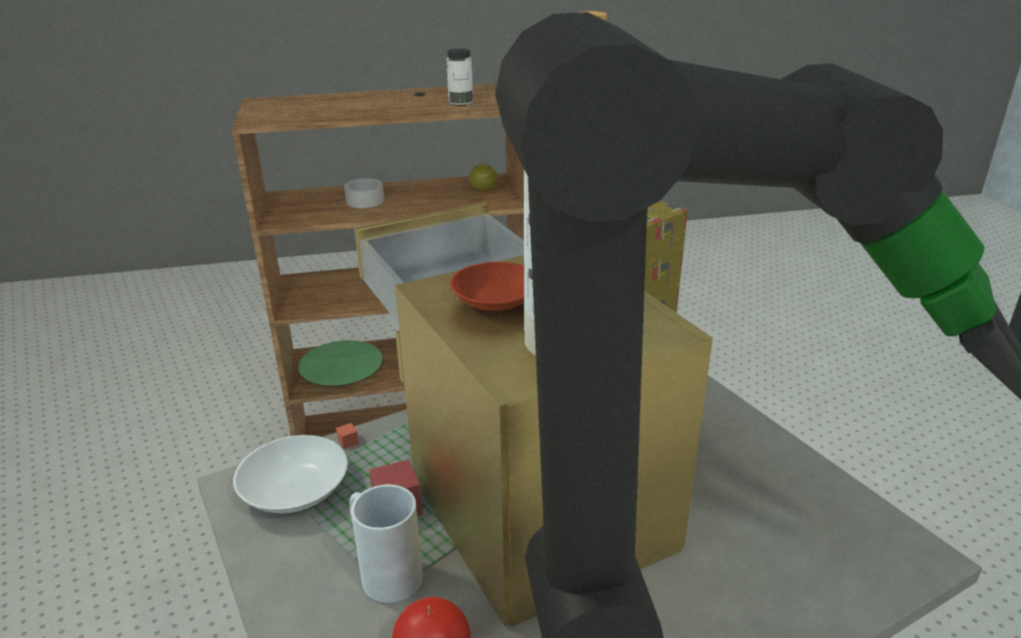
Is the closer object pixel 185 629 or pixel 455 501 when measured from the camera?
pixel 455 501

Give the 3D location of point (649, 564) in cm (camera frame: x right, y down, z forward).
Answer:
(16.4, 28.9, 92.6)

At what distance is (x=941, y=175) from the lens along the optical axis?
4312 millimetres

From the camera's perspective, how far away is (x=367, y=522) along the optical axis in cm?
89.8

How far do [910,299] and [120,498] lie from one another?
312.4cm

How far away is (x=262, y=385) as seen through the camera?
286.7 centimetres

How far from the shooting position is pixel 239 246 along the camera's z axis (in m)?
3.747

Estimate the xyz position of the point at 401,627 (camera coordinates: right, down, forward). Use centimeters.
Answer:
(-10.8, 30.7, 78.1)

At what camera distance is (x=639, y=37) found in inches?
142.58

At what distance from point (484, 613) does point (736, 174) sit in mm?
586

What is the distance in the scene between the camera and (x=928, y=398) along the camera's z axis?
274.6 cm

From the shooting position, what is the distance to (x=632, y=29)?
141.63 inches

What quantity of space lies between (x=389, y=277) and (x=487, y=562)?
1.239 ft

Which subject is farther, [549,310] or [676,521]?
[676,521]

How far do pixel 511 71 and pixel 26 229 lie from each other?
3767 millimetres

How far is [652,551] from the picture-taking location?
0.917m

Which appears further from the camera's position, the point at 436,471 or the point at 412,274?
the point at 412,274
